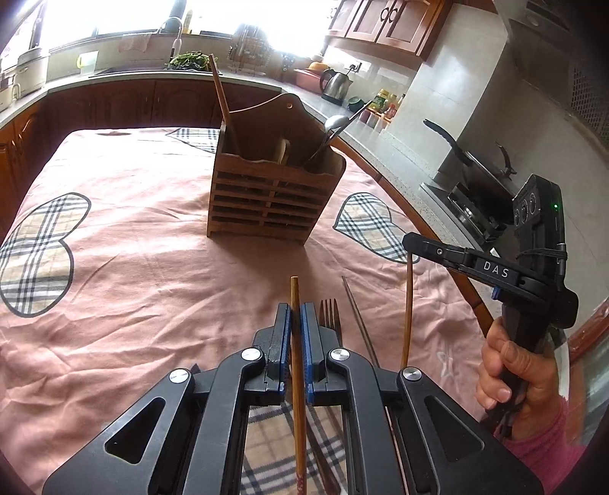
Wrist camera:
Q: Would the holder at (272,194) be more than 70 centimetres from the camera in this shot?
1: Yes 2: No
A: 2
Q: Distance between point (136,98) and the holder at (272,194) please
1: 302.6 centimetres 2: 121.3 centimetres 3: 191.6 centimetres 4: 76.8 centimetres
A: 2
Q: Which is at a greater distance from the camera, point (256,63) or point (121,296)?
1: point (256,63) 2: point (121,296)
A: 1
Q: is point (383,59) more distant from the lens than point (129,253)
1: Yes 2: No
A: 1
